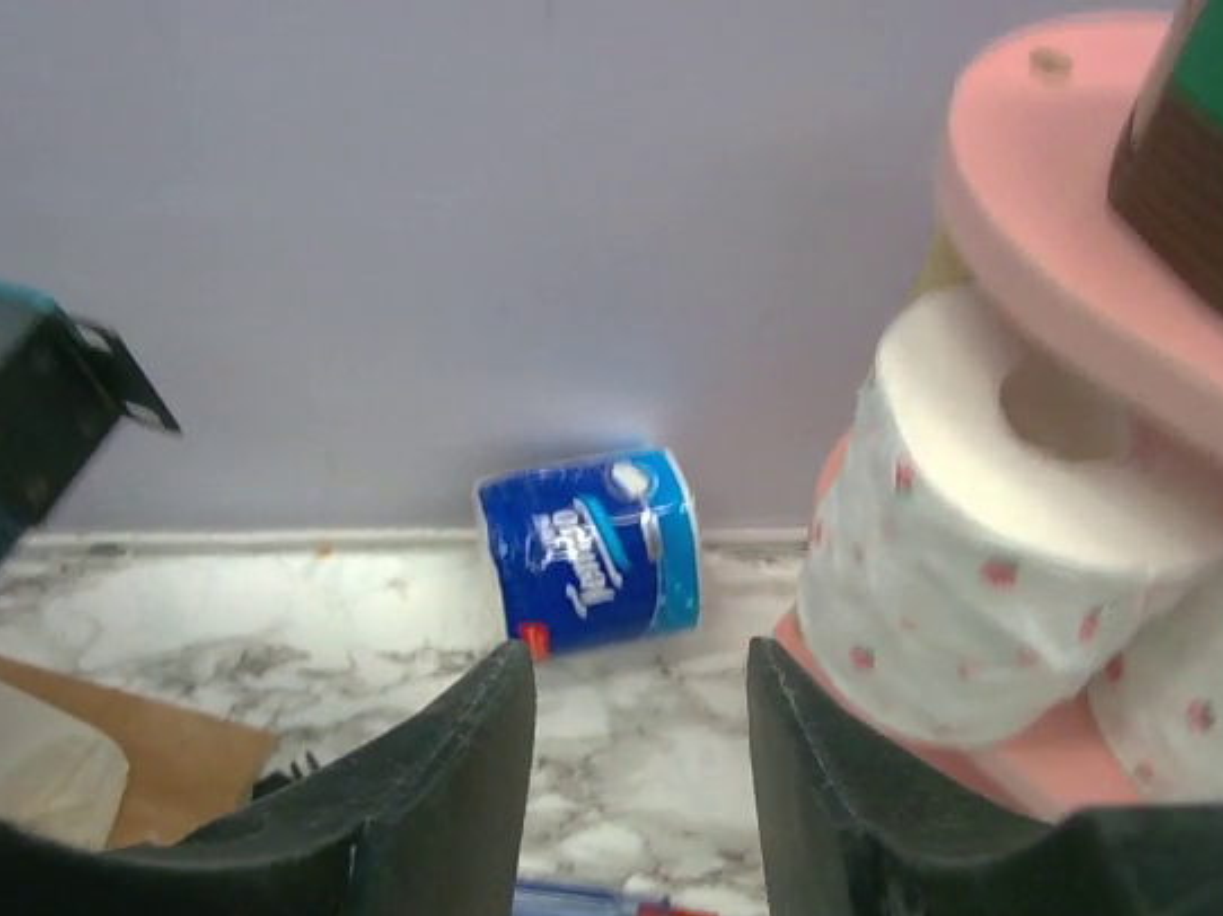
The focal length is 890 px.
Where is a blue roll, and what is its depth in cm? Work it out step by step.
Location: (590, 549)
Edge pixels: (497, 572), (698, 533)
Size in the image = sqrt((698 - 497)^2 + (572 - 533)^2) = 205 px
Real size: about 10.7 cm
Depth = focal length * real size / size in the image = 890 * 10.7 / 205 = 46.5 cm
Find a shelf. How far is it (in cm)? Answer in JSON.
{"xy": [1030, 181], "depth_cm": 22.1}
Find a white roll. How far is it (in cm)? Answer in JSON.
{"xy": [1007, 565], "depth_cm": 22.6}
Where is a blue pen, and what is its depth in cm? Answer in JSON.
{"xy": [601, 910], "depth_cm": 45.0}
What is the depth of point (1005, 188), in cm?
21.9
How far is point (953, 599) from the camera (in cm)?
24.7
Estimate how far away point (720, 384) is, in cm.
50.1
